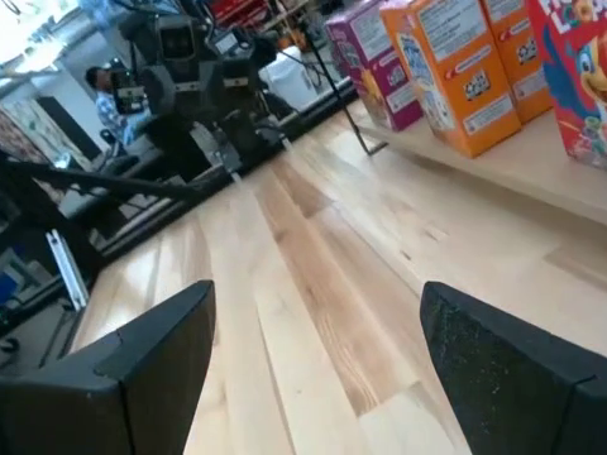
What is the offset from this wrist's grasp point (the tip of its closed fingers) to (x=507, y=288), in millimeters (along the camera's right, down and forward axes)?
(117, 18, 140)

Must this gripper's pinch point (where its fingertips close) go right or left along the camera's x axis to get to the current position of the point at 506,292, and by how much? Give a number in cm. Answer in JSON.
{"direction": "right", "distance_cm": 11.6}

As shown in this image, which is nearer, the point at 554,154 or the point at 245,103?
the point at 554,154

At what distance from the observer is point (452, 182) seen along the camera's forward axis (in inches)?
14.25

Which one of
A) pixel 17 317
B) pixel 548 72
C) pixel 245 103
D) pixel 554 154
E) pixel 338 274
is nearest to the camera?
pixel 548 72

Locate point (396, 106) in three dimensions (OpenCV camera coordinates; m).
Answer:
(0.092, -0.120, 0.412)

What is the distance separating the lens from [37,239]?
2.342ft

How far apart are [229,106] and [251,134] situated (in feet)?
0.534

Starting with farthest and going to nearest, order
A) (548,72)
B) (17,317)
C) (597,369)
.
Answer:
(17,317), (548,72), (597,369)

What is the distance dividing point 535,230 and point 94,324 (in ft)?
1.678

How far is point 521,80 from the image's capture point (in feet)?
0.999

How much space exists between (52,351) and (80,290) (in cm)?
15.7

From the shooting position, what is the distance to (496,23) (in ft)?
0.929

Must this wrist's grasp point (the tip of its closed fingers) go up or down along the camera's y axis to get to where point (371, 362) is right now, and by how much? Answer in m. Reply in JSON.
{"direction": "down", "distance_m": 0.065}

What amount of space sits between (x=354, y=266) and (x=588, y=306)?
0.161 m

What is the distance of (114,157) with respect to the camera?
1157 millimetres

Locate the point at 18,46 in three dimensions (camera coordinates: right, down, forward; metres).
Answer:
(-2.291, -1.459, 3.131)

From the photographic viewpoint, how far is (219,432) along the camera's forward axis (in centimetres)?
26.8

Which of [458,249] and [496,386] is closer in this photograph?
[496,386]

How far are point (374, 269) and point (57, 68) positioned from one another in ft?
12.504

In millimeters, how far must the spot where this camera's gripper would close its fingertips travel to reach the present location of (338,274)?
232

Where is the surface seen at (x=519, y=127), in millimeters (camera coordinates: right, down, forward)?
(162, -76, 314)

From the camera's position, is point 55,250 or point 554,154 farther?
point 55,250

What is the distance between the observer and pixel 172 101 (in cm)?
49.7

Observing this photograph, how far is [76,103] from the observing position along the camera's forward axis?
322.2 centimetres

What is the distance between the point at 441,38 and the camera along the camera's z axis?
0.280 meters

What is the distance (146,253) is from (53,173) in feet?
0.874
